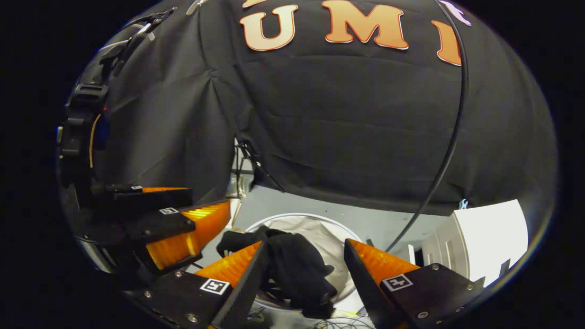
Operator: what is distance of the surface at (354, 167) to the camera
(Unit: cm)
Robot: about 92.5 centimetres
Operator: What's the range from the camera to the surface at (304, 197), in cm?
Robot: about 126.1 centimetres
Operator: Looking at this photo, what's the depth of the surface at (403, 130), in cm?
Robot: about 67.1 centimetres
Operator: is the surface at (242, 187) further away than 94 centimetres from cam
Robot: yes
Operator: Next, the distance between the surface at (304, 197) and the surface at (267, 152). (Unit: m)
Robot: about 0.491 metres
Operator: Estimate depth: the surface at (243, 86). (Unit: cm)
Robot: about 81.2 centimetres
